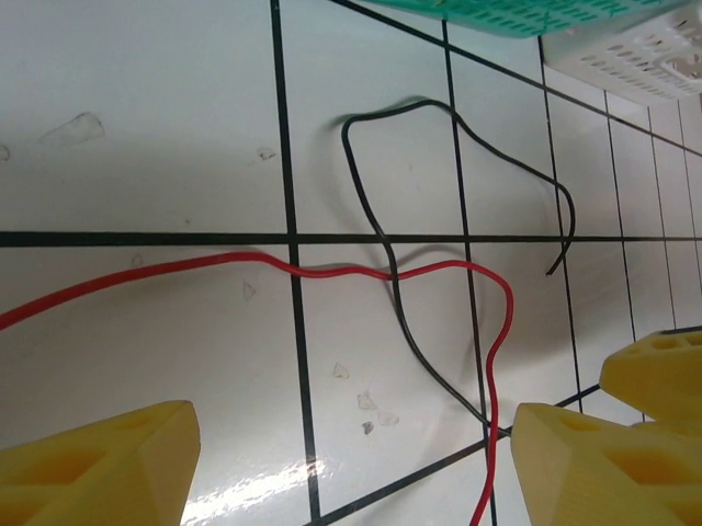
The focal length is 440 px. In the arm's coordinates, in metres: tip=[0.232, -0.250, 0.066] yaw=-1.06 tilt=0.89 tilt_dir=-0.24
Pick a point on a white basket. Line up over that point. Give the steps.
White basket: at (640, 57)
Where the gripper would land: (240, 393)
Offset right in the image ~ 0.241 m
Offset up in the image ~ 0.191 m
Image right, in the arm's axes = (cos(yaw), sin(yaw)) = (cos(-1.06), sin(-1.06)) = (0.489, -0.872)
Image up, in the arm's axes = (-sin(yaw), cos(yaw)) = (0.872, 0.489)
Move = offset right * image right + offset up * image up = 0.241 * (0.489, -0.872) + 0.191 * (0.872, 0.489) = (0.284, -0.117) m
Target = tip + move = (0.232, -0.250) + (0.284, -0.117) = (0.516, -0.367) m
Distance to move = sqrt(0.284**2 + (-0.117)**2) = 0.307 m
Lined up to begin with (within 0.02 m)? 0.307 >= 0.02, so no
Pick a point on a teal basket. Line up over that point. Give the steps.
Teal basket: at (520, 19)
Where the gripper would land: (240, 393)
Offset right in the image ~ 0.128 m
Offset up in the image ~ 0.173 m
Image right, in the arm's axes = (cos(yaw), sin(yaw)) = (cos(-1.06), sin(-1.06)) = (0.489, -0.872)
Image up, in the arm's axes = (-sin(yaw), cos(yaw)) = (0.872, 0.489)
Move = offset right * image right + offset up * image up = 0.128 * (0.489, -0.872) + 0.173 * (0.872, 0.489) = (0.213, -0.027) m
Target = tip + move = (0.232, -0.250) + (0.213, -0.027) = (0.445, -0.277) m
Distance to move = sqrt(0.213**2 + (-0.027)**2) = 0.215 m
Lined up to begin with (within 0.02 m)? 0.215 >= 0.02, so no
